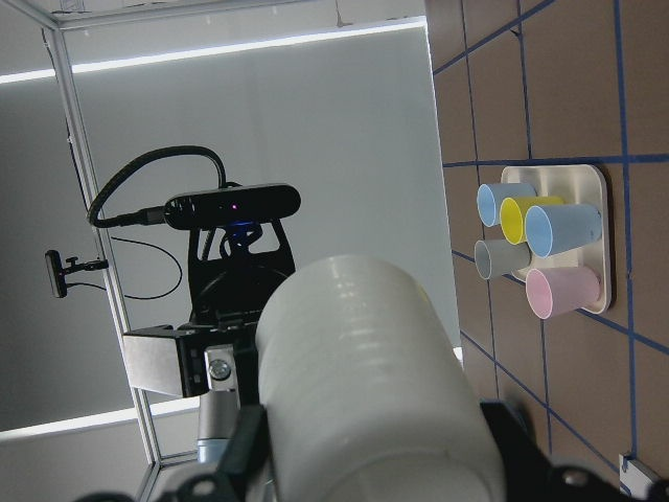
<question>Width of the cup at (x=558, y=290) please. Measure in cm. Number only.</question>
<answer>6.5</answer>
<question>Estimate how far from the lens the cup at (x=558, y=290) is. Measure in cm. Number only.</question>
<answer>69.5</answer>
